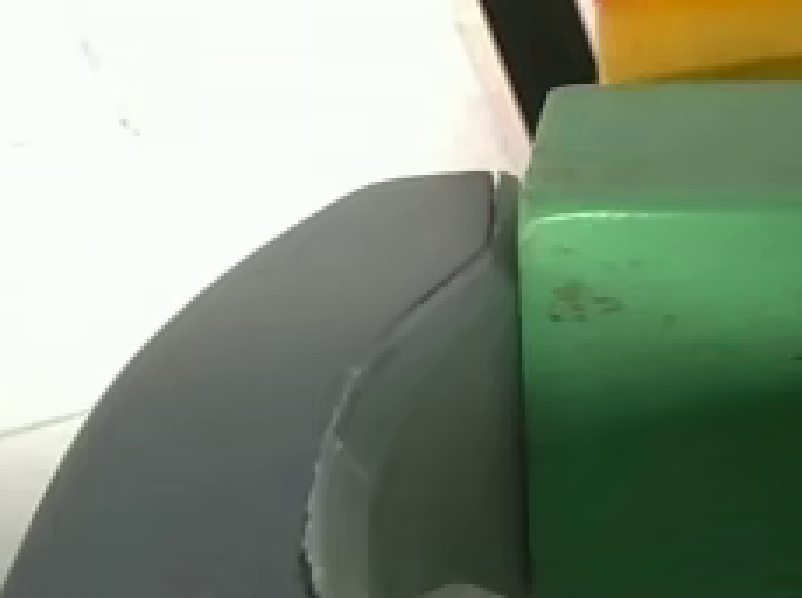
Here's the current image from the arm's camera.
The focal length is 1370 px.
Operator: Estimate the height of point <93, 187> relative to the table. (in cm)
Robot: 0 cm
